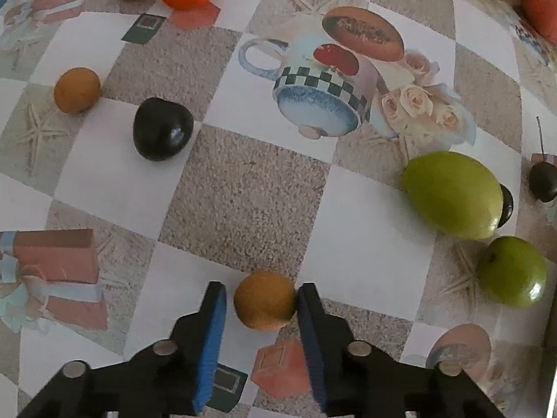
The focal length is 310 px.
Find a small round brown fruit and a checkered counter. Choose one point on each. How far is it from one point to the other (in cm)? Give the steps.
Small round brown fruit: pixel (265, 300), depth ≈ 11.3 cm
Checkered counter: pixel (248, 179), depth ≈ 14.1 cm
Offset in the image plane ≈ 4.9 cm
Depth offset = 14.1 − 11.3 = 2.8 cm
Straight-line distance = √(offset in the image plane² + depth offset²) = √(4.9² + 2.8²) = 5.6 cm
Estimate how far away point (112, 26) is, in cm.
15.1
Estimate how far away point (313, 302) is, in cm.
10.4
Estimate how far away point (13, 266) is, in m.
0.129
